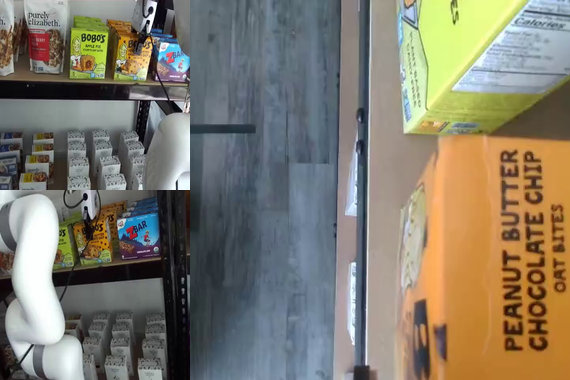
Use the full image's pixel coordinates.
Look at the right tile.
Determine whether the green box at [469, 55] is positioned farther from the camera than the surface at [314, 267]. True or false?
false
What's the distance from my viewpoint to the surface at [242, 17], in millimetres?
1028mm
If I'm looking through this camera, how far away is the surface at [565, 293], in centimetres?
11.7cm
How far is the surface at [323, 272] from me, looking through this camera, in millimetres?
954mm
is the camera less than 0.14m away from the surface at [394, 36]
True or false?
false
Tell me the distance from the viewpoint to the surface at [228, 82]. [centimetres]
100.1cm
